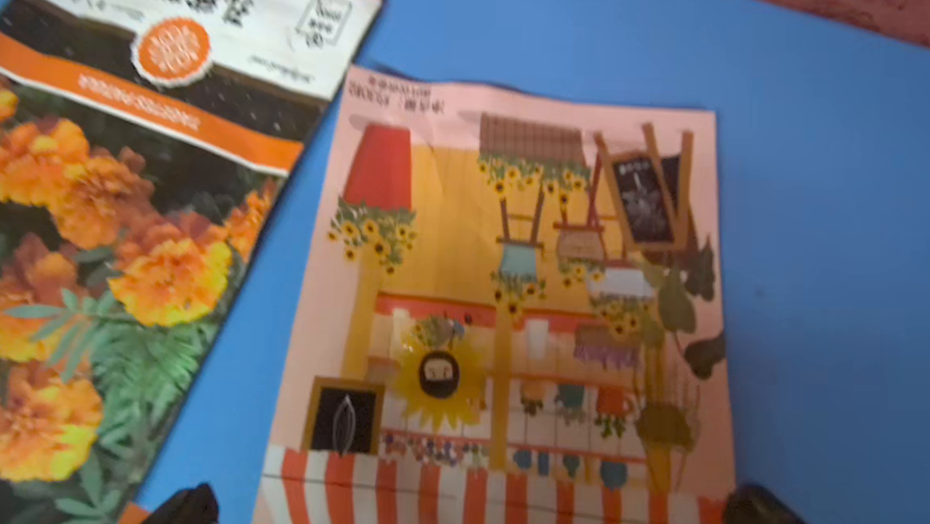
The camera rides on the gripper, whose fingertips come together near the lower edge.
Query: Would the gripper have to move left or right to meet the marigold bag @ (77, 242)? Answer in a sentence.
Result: With respect to the fingers, the marigold bag @ (77, 242) is located on the left.
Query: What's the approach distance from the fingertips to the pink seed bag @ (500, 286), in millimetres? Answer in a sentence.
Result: Counting only the direction the gripper points, the pink seed bag @ (500, 286) is ahead of the jaw tips by 60 mm.
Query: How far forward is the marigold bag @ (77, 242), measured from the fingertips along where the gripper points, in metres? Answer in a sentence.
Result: The approach-axis offset between the TCP and the marigold bag @ (77, 242) is 0.067 m.
